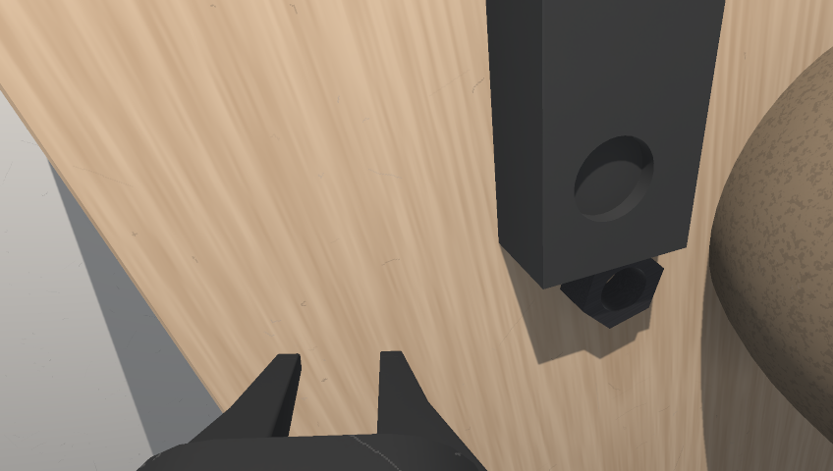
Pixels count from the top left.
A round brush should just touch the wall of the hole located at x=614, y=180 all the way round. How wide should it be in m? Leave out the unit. 0.033
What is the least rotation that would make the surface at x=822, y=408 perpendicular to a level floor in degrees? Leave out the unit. 3
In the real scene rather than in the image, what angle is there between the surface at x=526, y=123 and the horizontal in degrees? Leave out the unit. 90
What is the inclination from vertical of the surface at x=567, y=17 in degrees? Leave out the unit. 90
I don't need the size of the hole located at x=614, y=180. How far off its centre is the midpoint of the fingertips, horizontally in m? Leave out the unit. 0.110
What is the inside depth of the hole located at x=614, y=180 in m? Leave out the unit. 0.006
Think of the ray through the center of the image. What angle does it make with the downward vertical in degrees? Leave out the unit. 31
